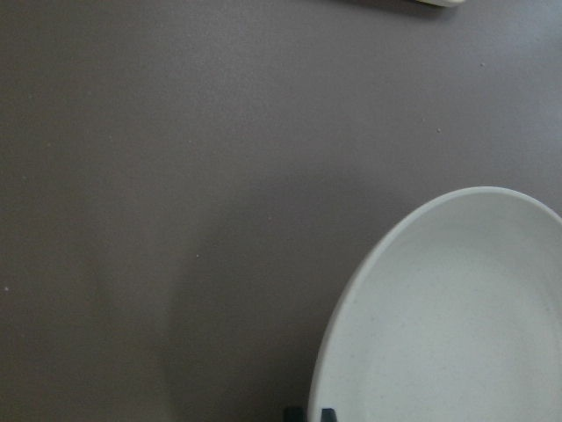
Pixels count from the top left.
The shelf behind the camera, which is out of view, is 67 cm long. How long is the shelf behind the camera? The shelf behind the camera is 67 cm long.
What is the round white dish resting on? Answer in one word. Table
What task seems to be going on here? The camera seems to be moving in close to a white dish, perhaps to pick it up or put something in it, but the exact task isn't clear.
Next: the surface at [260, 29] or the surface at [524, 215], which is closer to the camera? the surface at [524, 215]
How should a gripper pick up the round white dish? Grasp it gently by the rim and keep it level while lifting.
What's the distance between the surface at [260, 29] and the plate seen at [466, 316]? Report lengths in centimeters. around 20.2 centimeters
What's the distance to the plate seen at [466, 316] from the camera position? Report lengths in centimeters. around 21.6 centimeters
